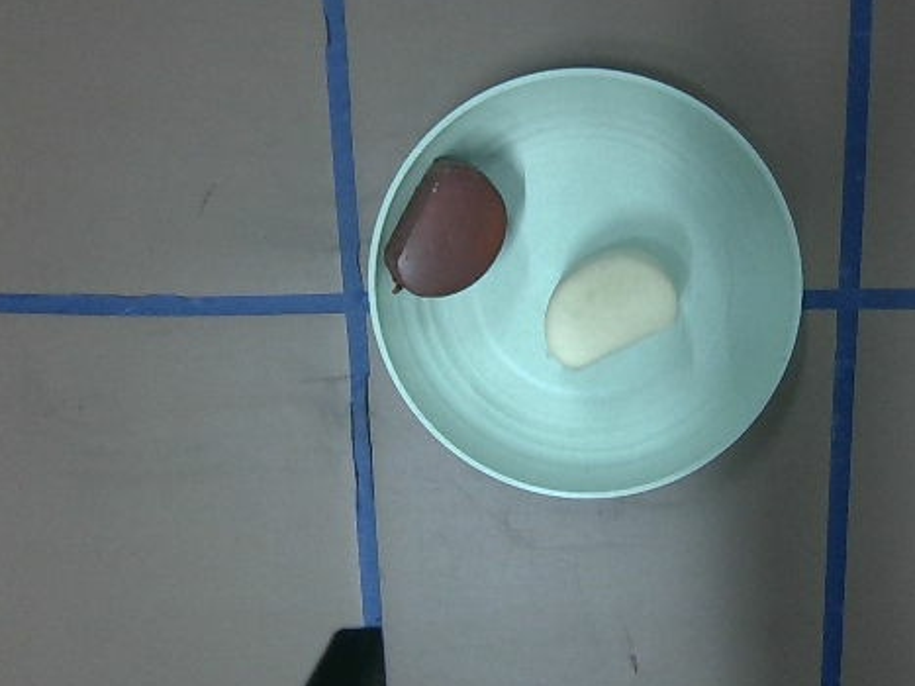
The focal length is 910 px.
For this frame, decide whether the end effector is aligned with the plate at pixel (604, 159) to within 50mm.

no

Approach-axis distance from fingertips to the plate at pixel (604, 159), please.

277mm from the fingertips.

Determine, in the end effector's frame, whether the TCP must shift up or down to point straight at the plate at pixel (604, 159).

Move up.

